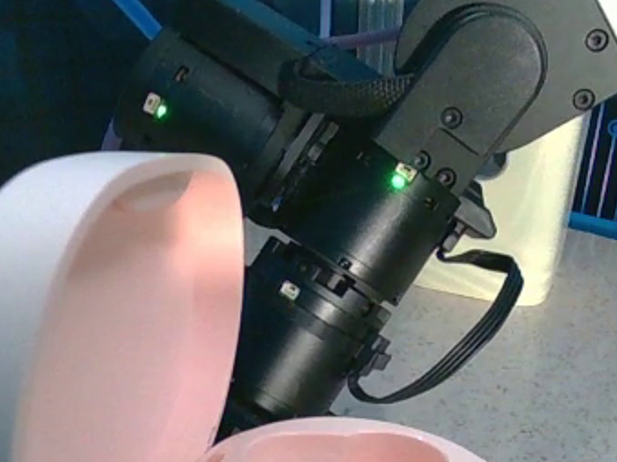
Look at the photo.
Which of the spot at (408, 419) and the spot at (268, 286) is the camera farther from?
The spot at (408, 419)
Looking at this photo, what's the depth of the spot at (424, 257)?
26.1 centimetres
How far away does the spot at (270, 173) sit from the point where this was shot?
25.2 centimetres
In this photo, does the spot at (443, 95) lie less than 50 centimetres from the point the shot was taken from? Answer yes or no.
Yes
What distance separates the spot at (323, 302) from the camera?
24.9 centimetres
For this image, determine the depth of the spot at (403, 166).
24.5 centimetres
